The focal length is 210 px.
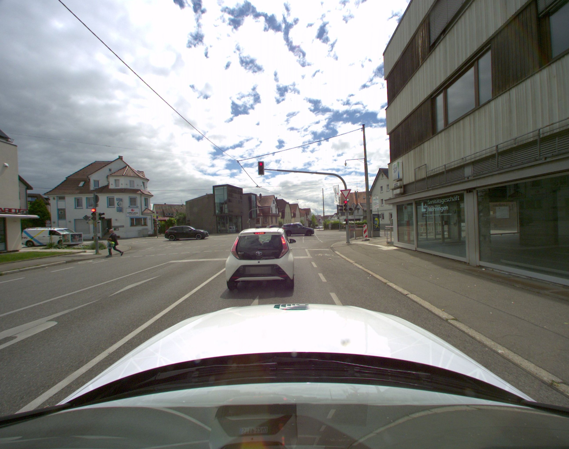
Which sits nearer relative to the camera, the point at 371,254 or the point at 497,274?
the point at 497,274

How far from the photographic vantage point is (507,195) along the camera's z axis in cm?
1377

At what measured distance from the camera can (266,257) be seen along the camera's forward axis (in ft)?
16.3

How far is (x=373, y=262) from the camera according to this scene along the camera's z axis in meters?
7.97

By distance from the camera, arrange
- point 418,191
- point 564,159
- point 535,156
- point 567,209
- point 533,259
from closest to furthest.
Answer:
point 564,159 → point 535,156 → point 533,259 → point 418,191 → point 567,209

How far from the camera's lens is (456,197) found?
7.09 meters

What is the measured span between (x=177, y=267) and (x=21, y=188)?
54.9 feet

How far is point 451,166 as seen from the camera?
709cm

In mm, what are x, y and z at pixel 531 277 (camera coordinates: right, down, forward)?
(5608, 1241, 4921)

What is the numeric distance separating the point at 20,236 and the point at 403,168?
2492cm

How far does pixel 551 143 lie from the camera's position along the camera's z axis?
4.39 m

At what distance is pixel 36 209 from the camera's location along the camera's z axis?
1517 inches

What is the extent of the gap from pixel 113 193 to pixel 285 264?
40679 mm

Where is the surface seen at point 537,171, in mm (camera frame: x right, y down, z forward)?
(5146, -1063, 4406)

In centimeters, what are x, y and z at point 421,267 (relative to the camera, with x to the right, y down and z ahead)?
(422, 137, 673)

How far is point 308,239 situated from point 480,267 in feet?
53.6

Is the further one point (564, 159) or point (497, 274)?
point (497, 274)

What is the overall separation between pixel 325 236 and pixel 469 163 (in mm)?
20771

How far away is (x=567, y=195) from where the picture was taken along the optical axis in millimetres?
11941

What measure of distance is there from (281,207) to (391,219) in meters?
65.3

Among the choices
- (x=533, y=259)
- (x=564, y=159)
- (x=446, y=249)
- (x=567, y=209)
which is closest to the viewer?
(x=564, y=159)

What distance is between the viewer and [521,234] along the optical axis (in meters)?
9.16

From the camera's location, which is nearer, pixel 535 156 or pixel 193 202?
pixel 535 156
